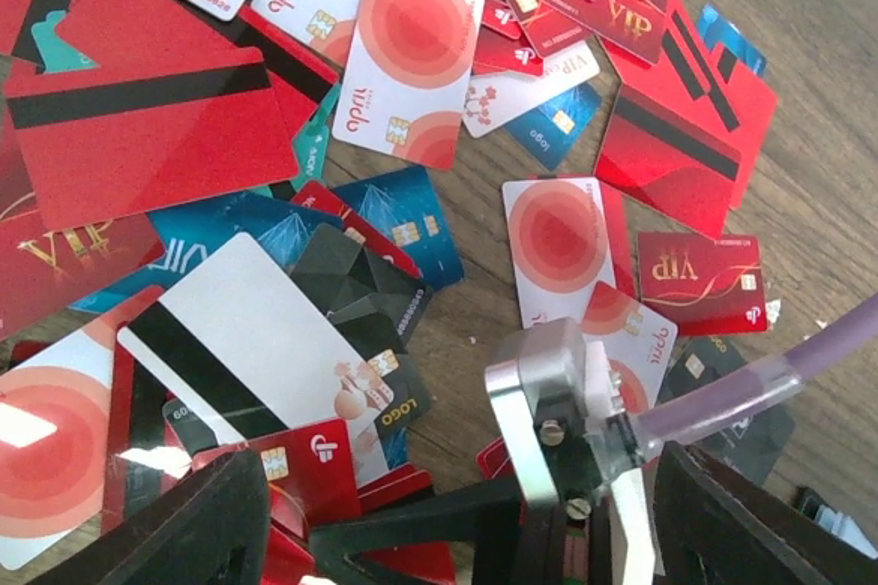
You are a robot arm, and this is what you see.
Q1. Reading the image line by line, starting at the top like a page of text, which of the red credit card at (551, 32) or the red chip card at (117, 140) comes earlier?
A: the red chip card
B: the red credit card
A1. B

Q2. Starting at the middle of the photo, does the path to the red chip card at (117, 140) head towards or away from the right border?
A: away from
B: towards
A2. A

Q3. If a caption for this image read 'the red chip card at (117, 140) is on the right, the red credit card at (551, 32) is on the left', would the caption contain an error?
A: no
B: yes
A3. B

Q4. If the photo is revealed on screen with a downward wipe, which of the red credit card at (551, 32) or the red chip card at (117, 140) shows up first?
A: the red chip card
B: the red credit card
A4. B

